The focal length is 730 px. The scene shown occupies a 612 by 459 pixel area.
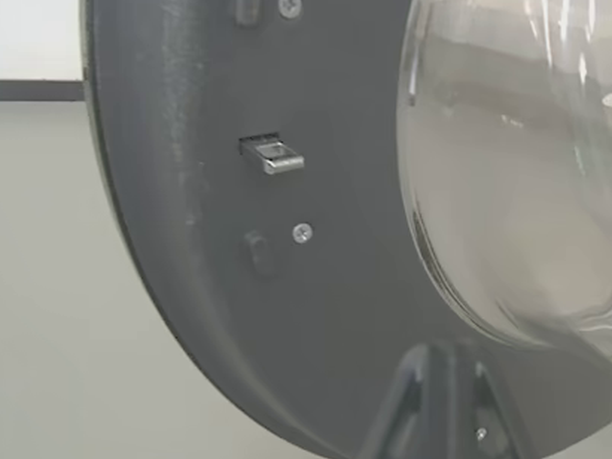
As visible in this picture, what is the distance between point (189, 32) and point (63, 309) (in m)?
0.818

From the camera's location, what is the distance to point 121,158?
0.224 metres

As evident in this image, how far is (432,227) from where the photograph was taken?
0.264 m

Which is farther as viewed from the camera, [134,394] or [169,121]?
[134,394]

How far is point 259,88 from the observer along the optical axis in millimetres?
217

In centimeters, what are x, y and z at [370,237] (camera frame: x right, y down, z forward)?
(2.3, 0.4, 26.1)

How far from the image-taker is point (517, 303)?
0.860 feet

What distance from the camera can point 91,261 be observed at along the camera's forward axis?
1068mm

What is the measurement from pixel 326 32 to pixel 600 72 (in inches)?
3.31

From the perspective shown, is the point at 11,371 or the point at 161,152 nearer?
the point at 161,152

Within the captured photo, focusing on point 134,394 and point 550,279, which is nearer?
point 550,279

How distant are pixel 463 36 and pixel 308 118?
0.055m

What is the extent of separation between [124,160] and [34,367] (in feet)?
2.338

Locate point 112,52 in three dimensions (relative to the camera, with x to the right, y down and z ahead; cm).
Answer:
(-5.0, -4.7, 21.1)

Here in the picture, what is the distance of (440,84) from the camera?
23.4cm

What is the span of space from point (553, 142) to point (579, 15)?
4.0cm

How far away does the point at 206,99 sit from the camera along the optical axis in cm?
21.2

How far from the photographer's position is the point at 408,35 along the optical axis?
231 mm

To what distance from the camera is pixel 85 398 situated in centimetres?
82.0

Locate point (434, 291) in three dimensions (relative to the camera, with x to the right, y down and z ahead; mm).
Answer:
(49, 24, 274)
